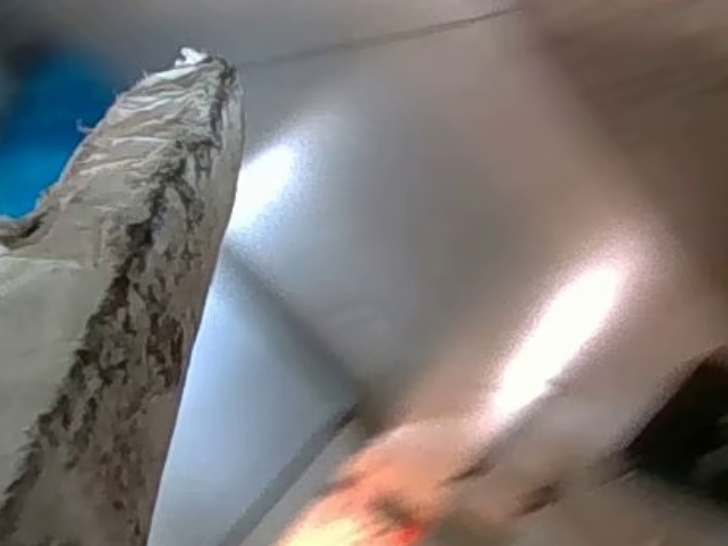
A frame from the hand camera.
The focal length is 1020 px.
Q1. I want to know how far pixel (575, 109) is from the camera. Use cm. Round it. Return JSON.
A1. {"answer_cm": 81}

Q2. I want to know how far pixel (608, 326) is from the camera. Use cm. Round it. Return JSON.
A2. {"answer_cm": 113}

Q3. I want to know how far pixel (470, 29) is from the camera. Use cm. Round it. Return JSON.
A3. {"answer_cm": 84}

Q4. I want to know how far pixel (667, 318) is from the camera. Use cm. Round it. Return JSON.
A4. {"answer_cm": 100}

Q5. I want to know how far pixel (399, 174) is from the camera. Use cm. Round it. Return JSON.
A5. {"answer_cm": 125}

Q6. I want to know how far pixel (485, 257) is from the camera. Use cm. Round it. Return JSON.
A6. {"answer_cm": 126}

